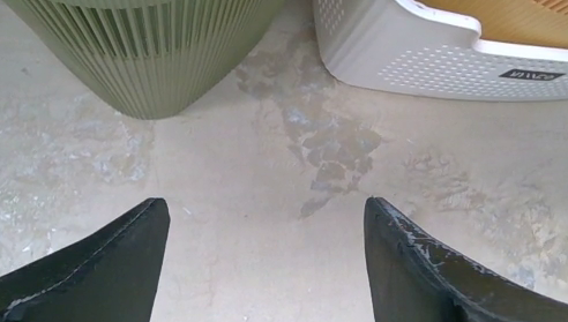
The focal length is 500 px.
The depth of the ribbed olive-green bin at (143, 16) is 0.207 m.
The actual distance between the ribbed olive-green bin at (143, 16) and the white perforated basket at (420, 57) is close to 0.250 m.
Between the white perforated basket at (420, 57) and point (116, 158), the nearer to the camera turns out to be the white perforated basket at (420, 57).
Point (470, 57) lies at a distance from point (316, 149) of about 0.177 m.
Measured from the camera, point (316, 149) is 0.496 m away.
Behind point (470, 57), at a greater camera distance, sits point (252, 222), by 0.095 m.
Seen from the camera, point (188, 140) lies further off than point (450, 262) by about 0.376 m.
